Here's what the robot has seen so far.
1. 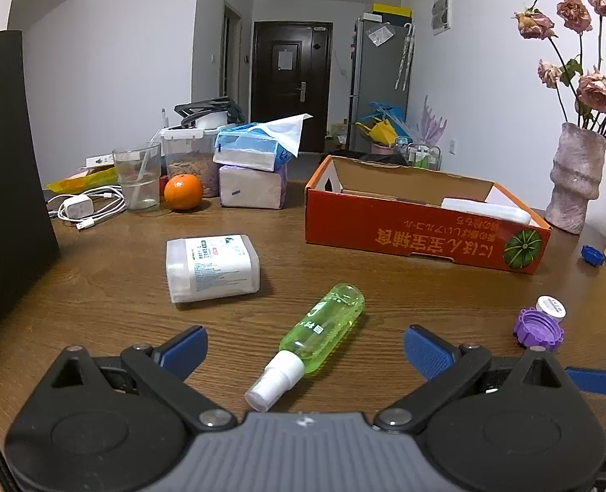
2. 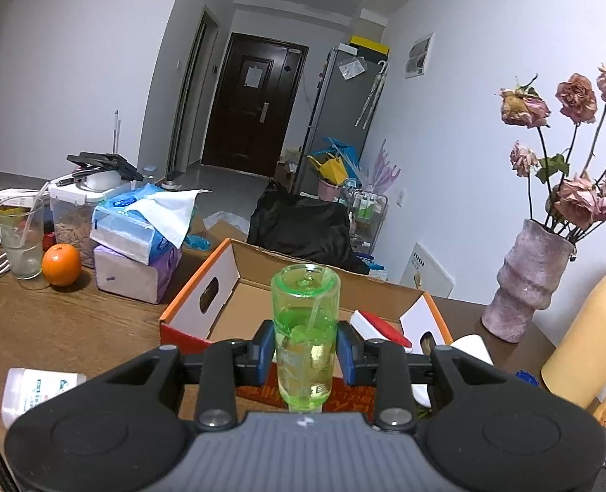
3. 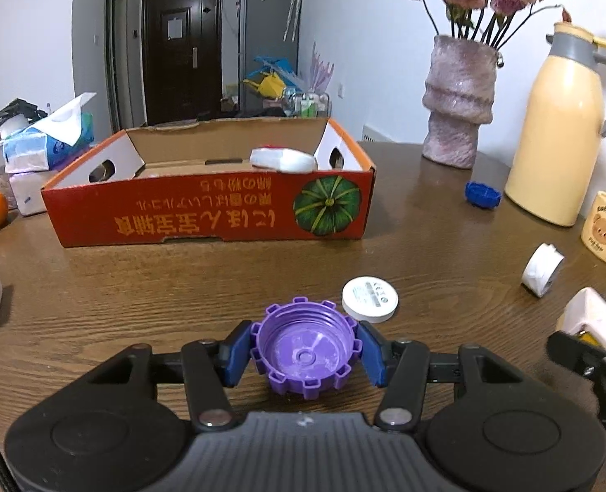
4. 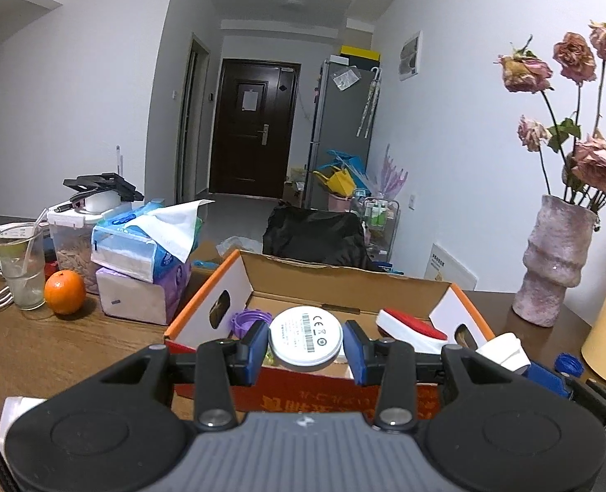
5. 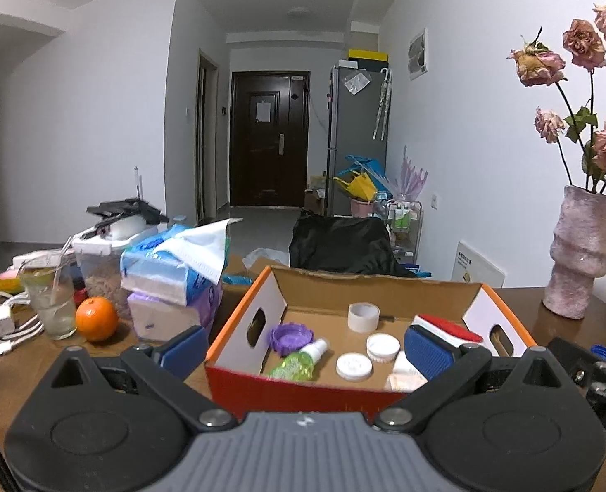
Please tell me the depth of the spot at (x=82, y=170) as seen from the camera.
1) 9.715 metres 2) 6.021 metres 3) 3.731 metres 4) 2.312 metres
4
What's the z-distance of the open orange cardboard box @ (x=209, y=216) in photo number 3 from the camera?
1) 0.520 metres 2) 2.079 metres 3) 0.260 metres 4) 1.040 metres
3
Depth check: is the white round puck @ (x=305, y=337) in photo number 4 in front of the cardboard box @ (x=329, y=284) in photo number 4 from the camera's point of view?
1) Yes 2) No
1
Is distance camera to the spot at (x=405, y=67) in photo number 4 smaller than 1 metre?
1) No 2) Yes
1
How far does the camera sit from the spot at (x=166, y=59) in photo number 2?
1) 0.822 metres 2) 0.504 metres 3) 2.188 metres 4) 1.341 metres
3
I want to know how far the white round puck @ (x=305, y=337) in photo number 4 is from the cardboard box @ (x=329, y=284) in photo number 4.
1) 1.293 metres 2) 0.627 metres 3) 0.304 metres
3
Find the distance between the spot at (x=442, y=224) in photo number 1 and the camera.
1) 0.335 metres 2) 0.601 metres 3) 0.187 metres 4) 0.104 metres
1
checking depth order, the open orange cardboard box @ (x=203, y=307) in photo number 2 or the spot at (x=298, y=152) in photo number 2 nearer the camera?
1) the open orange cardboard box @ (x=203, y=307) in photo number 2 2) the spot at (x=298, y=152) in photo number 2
1
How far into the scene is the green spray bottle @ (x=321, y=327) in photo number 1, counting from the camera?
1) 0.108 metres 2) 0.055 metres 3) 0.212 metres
3
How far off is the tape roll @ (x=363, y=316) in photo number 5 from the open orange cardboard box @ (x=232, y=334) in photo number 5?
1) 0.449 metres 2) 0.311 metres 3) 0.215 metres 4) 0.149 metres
3
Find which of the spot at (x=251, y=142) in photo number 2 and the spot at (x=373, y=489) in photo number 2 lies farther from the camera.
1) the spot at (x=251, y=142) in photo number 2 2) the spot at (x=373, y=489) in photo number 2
1
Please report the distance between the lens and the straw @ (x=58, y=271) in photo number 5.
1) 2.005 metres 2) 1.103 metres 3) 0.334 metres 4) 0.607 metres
3
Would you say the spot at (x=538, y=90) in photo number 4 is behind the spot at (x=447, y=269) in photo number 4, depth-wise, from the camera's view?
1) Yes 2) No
2
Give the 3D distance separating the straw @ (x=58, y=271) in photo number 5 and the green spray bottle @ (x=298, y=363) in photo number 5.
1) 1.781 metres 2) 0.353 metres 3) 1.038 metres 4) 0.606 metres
2
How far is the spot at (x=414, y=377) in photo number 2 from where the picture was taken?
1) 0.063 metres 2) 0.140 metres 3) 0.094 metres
3
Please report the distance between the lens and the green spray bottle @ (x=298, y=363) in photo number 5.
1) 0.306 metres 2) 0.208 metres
1
